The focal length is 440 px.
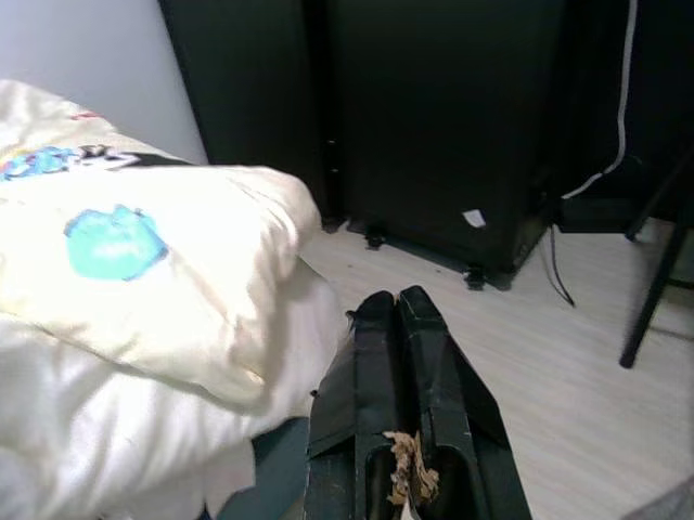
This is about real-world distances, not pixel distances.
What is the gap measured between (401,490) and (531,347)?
3.003 feet

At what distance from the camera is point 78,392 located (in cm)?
29.2

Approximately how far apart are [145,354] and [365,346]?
282mm

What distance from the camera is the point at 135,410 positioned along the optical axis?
0.308m

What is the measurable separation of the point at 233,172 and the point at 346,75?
0.588 meters

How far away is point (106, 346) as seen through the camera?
306 millimetres

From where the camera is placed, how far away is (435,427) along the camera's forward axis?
6.5 centimetres

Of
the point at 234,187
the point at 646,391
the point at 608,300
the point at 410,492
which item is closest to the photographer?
the point at 410,492

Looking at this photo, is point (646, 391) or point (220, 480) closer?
point (220, 480)

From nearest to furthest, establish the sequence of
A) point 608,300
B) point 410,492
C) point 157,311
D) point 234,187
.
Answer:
point 410,492, point 157,311, point 234,187, point 608,300

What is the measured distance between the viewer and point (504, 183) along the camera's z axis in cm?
85.8

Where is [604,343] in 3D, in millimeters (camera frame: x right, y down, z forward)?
(520, 180, 886)

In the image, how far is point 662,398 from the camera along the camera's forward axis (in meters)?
0.799

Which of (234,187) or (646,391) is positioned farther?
(646,391)

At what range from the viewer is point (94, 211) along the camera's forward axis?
37.5 cm

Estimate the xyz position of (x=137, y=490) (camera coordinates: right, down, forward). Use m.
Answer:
(-0.140, 0.158, 0.294)

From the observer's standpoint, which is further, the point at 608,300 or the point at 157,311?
the point at 608,300

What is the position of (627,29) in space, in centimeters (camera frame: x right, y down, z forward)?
(58.9, -47.4, 92.4)

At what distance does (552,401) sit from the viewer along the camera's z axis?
0.803 meters

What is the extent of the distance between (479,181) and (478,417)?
2.865 feet

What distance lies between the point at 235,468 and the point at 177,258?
192 mm

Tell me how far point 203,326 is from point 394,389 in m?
0.281

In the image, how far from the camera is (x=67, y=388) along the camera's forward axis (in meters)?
0.290
